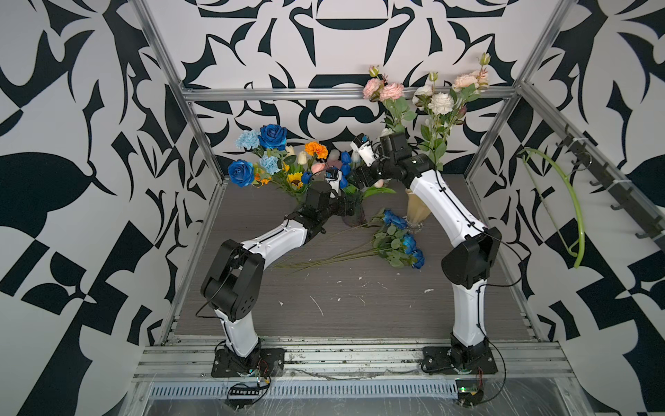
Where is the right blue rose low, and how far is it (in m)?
(408, 258), 0.932 m
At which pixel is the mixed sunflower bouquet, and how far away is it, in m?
(265, 155), 0.668 m
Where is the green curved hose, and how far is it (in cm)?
(579, 261), 68.6 cm
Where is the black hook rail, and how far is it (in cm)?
(611, 179), 61.1 cm
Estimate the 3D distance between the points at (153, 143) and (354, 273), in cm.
78.3
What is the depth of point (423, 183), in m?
0.601
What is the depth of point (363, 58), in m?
0.873
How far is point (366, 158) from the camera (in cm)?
76.6
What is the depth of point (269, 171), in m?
0.733
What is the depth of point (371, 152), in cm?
75.0
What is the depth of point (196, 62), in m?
0.878
